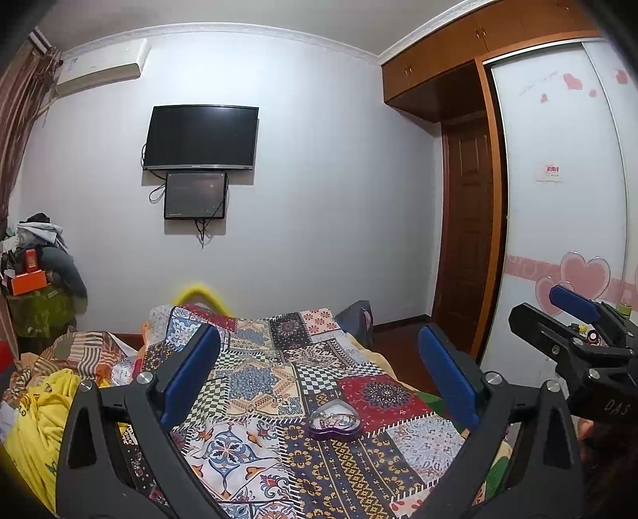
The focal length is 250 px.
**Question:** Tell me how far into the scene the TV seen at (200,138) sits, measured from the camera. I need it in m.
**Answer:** 1.26 m

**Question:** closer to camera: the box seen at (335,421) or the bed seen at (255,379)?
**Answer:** the box

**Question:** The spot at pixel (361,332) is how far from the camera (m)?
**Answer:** 1.62 m

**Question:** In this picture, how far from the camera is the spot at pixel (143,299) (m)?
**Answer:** 1.31 m

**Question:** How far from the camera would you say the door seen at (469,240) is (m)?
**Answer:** 1.80 m

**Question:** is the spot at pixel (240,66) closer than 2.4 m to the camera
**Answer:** yes

